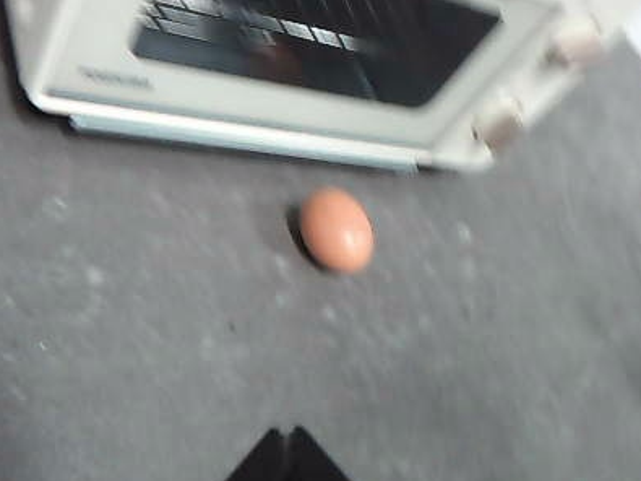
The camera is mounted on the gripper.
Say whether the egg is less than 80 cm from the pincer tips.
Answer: Yes
